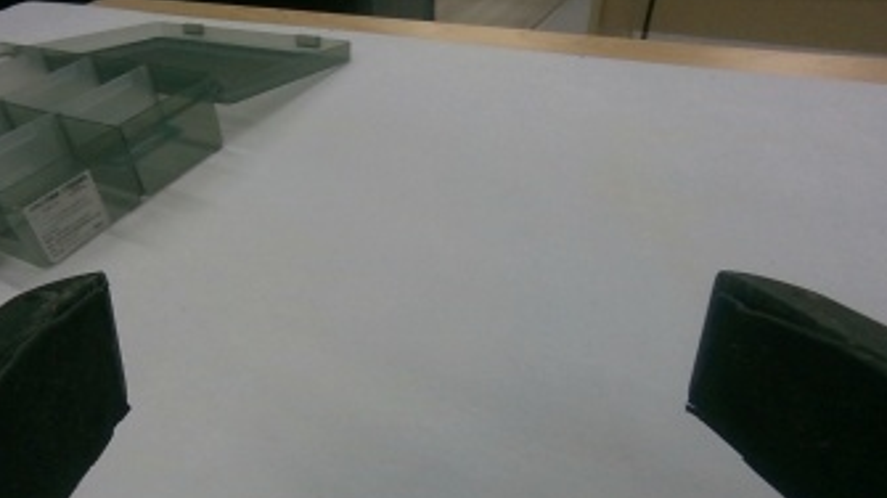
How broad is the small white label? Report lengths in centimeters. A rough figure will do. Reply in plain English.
roughly 3 centimeters
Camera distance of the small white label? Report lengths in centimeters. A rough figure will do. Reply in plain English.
I'd say 26 centimeters.
